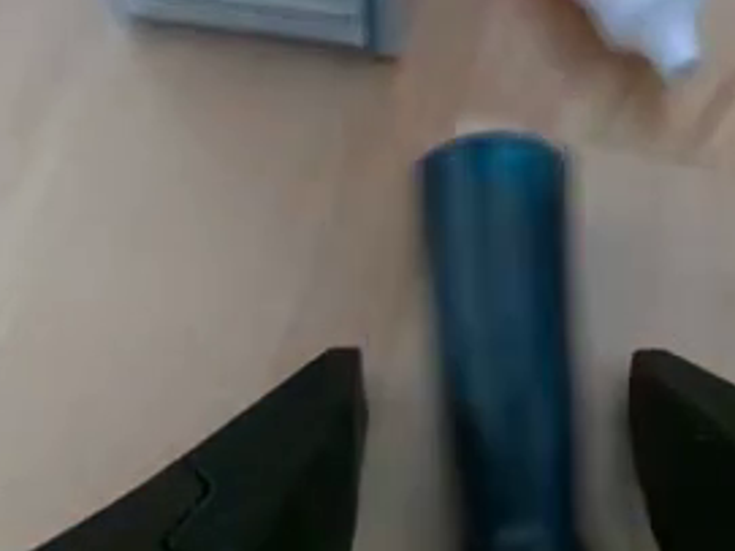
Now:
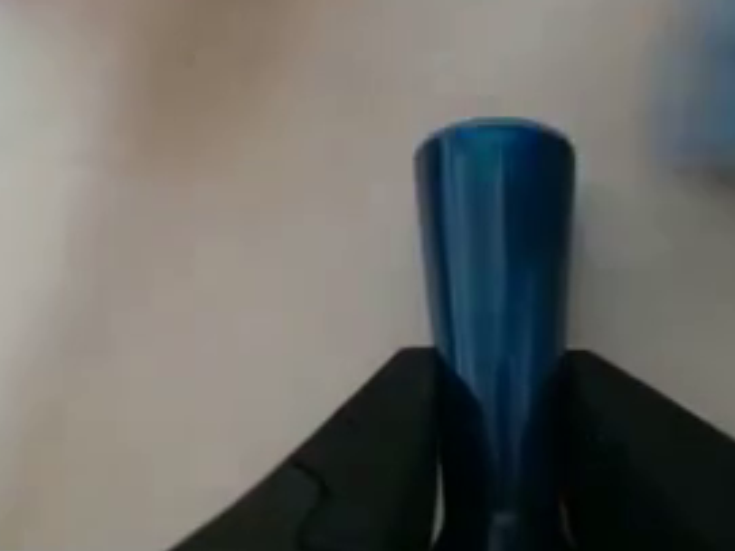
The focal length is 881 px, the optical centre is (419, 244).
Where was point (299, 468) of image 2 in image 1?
on the gripper
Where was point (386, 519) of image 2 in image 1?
on the gripper
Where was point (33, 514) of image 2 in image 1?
out of view
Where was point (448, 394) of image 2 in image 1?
on the gripper
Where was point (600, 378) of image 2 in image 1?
on the gripper
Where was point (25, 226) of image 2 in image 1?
out of view
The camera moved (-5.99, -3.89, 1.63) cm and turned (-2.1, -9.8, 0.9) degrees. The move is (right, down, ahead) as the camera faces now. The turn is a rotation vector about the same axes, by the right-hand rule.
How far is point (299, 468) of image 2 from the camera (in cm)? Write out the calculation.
Match in image 1: it moves with the camera, so can't triangulate
Estimated depth: about 7.3 cm
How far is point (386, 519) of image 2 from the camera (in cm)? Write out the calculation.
Match in image 1: it moves with the camera, so can't triangulate
Estimated depth: about 6.6 cm
